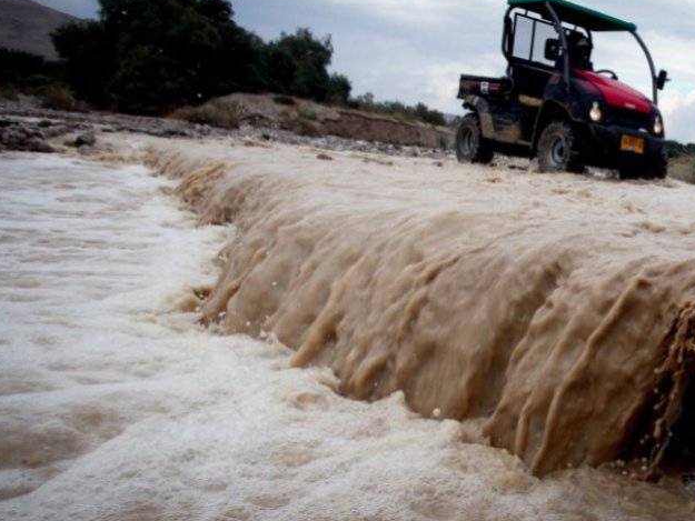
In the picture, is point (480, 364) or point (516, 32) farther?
point (516, 32)

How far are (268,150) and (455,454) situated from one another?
7681 millimetres

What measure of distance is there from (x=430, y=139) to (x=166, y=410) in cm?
2421

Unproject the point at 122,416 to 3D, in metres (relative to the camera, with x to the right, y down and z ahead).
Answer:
(-0.67, 0.47, 2.12)

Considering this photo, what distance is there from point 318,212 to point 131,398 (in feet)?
5.00

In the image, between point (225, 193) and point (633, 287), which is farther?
point (225, 193)

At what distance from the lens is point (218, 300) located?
3.29 m

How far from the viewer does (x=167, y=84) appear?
77.1 feet

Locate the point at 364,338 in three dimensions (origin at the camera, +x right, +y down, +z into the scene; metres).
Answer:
(0.06, 0.28, 2.51)

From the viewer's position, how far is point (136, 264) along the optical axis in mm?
4141

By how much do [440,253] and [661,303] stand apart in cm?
92

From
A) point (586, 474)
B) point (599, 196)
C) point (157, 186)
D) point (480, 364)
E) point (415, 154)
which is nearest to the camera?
point (586, 474)

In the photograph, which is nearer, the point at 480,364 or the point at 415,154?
the point at 480,364

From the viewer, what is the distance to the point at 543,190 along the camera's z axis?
5.44m

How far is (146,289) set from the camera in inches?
141

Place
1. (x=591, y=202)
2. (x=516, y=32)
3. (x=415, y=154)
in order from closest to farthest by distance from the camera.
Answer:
(x=591, y=202) → (x=516, y=32) → (x=415, y=154)

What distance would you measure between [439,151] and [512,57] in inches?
380

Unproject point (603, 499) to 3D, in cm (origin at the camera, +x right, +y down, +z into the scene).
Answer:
(61, 57, 164)

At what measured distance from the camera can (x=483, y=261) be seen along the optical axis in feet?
7.83

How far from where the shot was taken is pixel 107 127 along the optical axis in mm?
15350

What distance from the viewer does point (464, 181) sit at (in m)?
6.08

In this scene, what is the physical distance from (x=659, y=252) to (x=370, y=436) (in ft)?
3.38

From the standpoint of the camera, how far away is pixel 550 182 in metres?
6.55
